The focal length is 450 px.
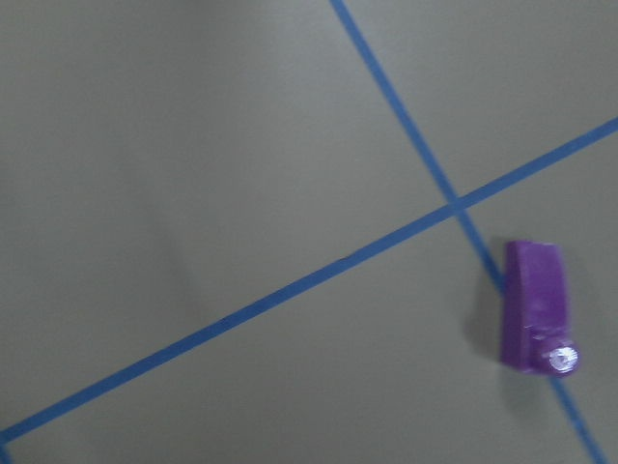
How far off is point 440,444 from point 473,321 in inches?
3.74

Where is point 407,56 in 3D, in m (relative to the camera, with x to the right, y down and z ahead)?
(0.080, -0.145, 0.366)

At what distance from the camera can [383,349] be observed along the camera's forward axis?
34.3 centimetres

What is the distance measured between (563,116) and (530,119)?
0.027 meters

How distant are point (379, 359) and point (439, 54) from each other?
0.815 ft

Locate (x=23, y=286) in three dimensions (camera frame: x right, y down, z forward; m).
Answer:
(-0.222, 0.040, 0.348)

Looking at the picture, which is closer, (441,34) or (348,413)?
(348,413)

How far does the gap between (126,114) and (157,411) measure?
0.233 m

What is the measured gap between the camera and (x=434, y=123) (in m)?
0.361

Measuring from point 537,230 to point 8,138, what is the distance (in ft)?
1.402

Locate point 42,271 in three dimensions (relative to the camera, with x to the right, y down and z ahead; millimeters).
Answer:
(-208, 28, 350)

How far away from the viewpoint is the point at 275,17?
0.370 meters

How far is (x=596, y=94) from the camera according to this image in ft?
1.192

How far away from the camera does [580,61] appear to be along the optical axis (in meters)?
0.366

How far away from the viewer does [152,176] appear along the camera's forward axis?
357mm

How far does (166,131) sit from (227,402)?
21.7 cm

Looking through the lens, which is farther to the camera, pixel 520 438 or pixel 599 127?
pixel 599 127

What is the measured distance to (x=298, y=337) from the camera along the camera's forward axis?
1.129ft

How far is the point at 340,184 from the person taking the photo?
1.168ft

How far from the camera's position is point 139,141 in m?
0.359
